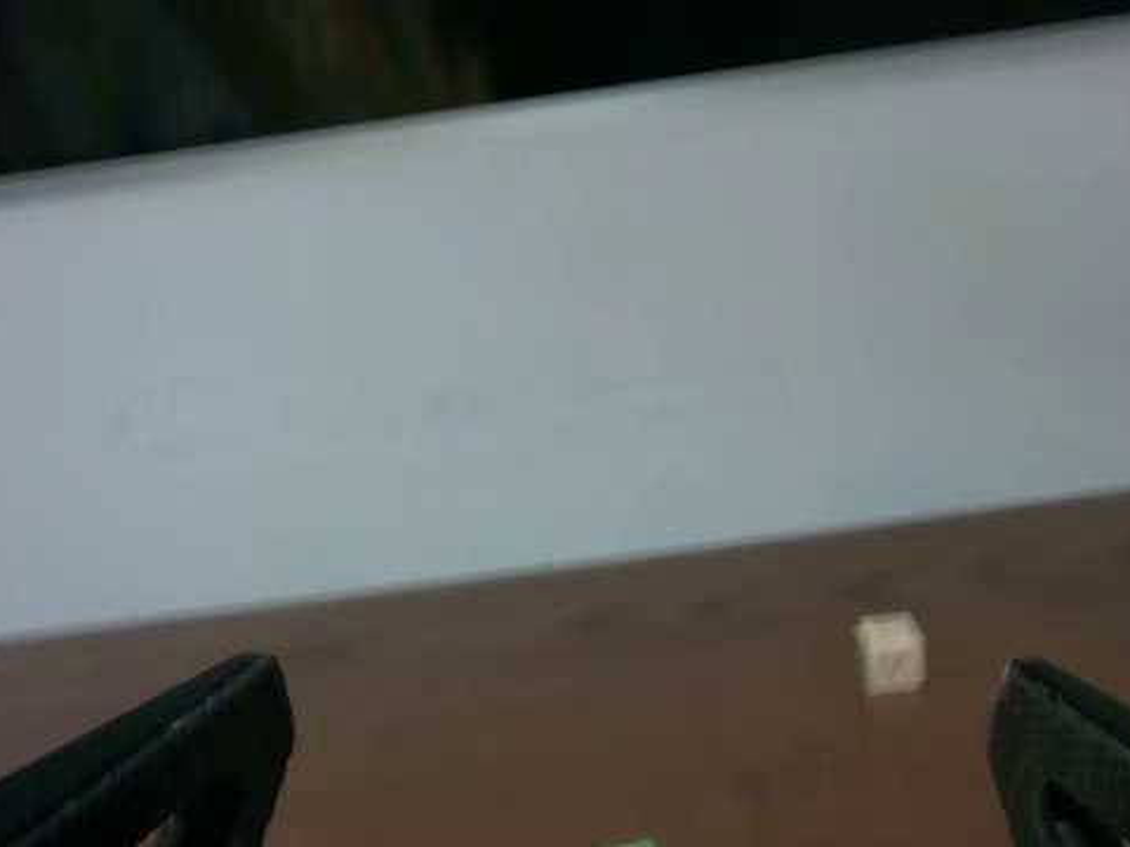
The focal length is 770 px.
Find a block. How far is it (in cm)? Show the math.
Position in the image: (888, 634)
Endpoints: (887, 615), (896, 692)
Apparent span = sqrt((896 - 887)^2 + (692 - 615)^2) = 78 px
True span: about 4.4 cm
Depth = focal length * true span / apparent span = 770 * 4.4 / 78 = 43.4 cm
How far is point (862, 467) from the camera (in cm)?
67.7
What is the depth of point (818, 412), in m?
0.665
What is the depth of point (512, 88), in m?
0.612
